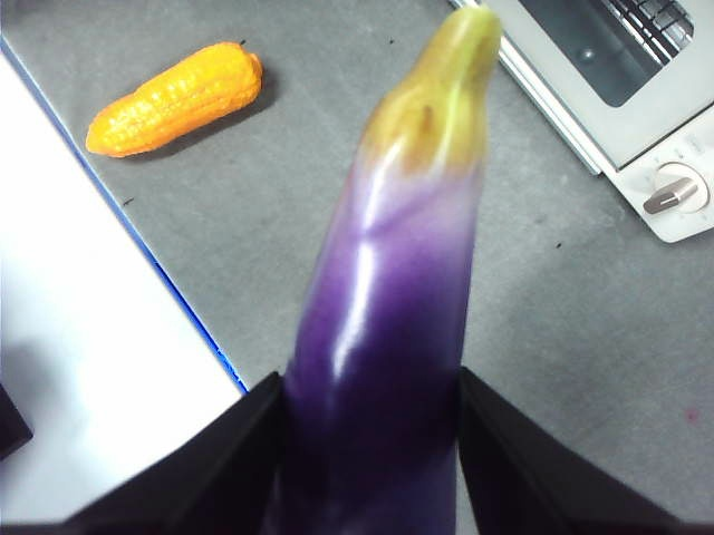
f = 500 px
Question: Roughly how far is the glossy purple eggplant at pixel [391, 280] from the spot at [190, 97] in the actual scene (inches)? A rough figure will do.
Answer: About 13 inches

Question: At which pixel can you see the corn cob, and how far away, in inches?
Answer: [180, 99], 14 inches

